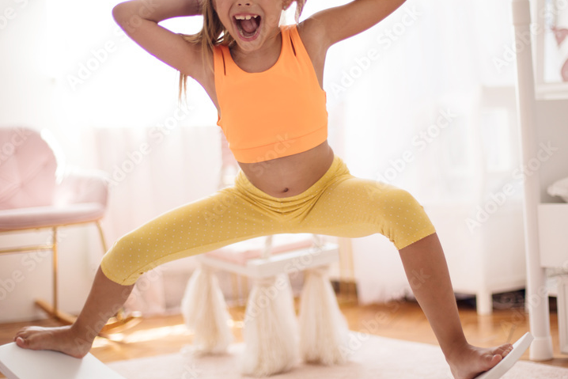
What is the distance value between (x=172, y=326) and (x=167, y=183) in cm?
67

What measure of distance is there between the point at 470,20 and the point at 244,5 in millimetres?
1828

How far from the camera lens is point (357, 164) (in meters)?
2.98

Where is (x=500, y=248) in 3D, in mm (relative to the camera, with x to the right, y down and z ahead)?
(866, 238, 2660)

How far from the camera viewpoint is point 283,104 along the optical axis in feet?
4.66

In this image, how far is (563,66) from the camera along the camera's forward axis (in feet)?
7.79

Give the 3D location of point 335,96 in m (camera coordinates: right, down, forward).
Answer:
(0.23, -0.42, 3.03)

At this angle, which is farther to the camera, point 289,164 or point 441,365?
point 441,365

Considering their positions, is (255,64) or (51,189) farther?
(51,189)

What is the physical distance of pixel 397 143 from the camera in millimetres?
2869

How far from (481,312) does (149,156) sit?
1610 mm

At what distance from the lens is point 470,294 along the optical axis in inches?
114

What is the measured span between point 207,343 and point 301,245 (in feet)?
1.49

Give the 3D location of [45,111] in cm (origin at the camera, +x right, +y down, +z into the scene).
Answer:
(-110, -36, 319)

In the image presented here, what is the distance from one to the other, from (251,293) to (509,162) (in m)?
1.33

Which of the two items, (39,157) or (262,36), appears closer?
(262,36)

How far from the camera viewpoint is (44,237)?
10.6 ft

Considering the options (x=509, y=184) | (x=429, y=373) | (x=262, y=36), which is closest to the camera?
(x=262, y=36)

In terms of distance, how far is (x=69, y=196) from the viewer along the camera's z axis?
2.89 meters

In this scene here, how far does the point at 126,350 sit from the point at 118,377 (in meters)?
0.92

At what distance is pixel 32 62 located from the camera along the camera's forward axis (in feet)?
10.3

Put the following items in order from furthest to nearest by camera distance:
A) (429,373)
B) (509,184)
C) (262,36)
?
1. (509,184)
2. (429,373)
3. (262,36)

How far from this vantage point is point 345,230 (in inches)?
55.0
